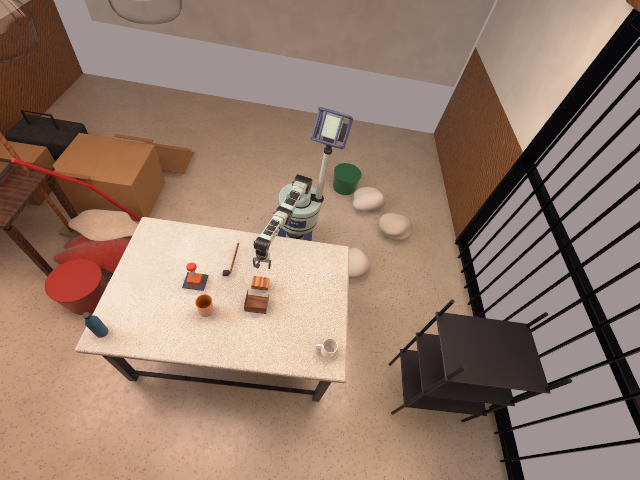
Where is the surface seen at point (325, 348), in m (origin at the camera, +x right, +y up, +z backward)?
(0.034, -0.669, -2.124)

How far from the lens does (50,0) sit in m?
4.034

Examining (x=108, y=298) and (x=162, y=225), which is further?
(x=162, y=225)

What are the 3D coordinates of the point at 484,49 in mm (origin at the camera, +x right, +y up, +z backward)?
(1868, 2164, -3915)

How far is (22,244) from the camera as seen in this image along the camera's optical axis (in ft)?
8.354

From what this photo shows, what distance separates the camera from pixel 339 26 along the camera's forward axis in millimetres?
5466

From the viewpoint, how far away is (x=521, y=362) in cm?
203.7

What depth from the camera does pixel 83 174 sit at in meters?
3.037

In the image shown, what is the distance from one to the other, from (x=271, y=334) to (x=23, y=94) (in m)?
4.112

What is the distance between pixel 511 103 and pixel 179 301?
3.322m

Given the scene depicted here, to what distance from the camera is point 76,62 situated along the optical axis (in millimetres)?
4614

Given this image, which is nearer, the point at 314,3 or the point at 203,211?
the point at 203,211

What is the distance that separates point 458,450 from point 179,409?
2.121 meters

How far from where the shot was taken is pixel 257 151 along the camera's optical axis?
14.218ft

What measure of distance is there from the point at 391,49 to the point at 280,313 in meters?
5.205

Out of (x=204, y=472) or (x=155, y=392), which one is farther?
(x=155, y=392)

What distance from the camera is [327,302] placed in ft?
7.613

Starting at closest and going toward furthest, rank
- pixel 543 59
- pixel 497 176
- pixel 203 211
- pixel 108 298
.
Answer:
pixel 108 298
pixel 543 59
pixel 497 176
pixel 203 211

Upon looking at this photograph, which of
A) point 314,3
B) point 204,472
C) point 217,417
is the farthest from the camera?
point 314,3

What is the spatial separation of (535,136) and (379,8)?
12.218ft

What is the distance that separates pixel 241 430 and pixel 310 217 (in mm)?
1644

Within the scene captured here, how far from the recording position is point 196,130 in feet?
14.445

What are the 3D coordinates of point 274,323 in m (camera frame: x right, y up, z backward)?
(-0.288, -0.528, -2.178)
